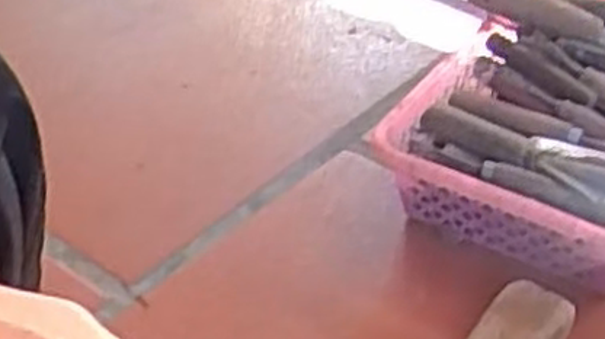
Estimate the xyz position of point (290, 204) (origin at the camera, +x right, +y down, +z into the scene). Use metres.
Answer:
(-0.010, 0.030, 0.907)

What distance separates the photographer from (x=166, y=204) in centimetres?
91.5

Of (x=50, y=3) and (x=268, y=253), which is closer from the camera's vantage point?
(x=268, y=253)

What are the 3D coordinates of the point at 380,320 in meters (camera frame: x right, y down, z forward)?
(0.058, 0.112, 0.792)

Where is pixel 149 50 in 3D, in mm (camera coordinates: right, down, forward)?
(-161, -125, 1127)

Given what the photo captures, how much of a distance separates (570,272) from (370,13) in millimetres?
450

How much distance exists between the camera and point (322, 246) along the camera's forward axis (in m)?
0.87

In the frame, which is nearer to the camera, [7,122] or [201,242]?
[7,122]

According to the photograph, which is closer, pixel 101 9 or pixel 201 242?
pixel 201 242

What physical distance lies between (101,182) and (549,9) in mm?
423

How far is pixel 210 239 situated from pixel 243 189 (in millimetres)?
62

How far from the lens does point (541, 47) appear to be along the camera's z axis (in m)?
0.91

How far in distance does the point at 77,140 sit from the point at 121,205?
12.8 cm

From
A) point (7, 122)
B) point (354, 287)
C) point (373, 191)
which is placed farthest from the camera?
point (373, 191)

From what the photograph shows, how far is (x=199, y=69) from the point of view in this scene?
3.568ft

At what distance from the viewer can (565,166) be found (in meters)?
0.82

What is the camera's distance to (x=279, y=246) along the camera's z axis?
0.87 metres

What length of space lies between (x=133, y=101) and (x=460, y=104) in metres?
0.34

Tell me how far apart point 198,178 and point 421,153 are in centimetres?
21.4

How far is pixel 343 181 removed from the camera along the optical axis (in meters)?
0.93

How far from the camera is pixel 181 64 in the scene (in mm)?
1095

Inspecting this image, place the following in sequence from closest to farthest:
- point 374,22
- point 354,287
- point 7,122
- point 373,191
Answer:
point 7,122
point 354,287
point 373,191
point 374,22

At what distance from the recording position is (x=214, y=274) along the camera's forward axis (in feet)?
2.76
